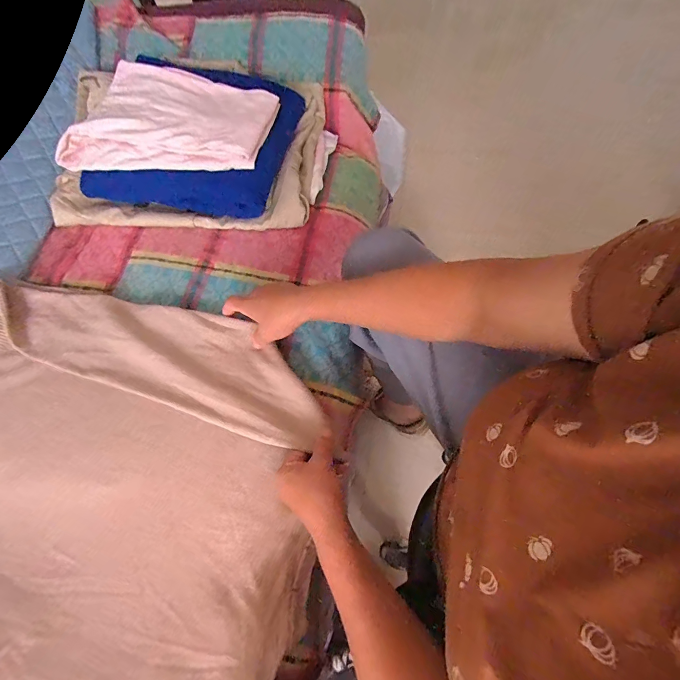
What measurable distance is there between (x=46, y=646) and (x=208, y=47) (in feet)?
3.146

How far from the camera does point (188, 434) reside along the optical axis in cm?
46.6

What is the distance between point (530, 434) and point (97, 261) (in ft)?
2.246

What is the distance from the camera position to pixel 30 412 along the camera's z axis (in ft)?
1.615

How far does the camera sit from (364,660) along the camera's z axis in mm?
305

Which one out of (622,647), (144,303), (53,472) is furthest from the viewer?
(144,303)

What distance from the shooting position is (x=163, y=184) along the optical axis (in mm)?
595

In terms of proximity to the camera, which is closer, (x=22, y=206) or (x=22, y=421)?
(x=22, y=421)

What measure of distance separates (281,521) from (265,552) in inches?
1.46

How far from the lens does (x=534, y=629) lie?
211 mm

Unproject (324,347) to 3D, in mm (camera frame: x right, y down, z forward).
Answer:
(-24, 12, 547)

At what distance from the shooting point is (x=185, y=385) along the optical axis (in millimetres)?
484

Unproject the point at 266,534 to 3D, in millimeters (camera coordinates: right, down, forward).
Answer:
(-89, 236, 432)

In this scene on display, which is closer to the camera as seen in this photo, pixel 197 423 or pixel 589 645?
pixel 589 645

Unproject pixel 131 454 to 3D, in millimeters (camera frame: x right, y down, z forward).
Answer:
(-270, 148, 460)

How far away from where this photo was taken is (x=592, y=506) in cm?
20.6

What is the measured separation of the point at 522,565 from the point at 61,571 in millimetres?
489

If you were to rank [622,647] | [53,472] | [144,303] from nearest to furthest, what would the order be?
[622,647], [53,472], [144,303]

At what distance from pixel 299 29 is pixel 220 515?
0.846m

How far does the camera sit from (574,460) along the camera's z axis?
0.715 feet

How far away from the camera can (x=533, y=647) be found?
208mm

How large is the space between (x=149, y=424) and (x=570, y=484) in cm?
46.9

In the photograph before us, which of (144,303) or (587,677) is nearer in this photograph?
(587,677)
